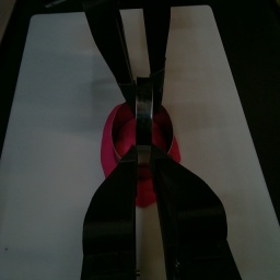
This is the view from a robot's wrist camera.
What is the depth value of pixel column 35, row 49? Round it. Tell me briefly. Roughly 7 in from the viewpoint.
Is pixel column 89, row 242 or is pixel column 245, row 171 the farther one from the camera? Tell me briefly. Pixel column 245, row 171, I'd say.
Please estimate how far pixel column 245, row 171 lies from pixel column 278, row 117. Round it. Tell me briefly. Straight line: 2 in.
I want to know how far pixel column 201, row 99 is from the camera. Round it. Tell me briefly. It's about 6 in away.
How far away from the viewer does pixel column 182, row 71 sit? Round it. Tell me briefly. About 7 in from the camera.
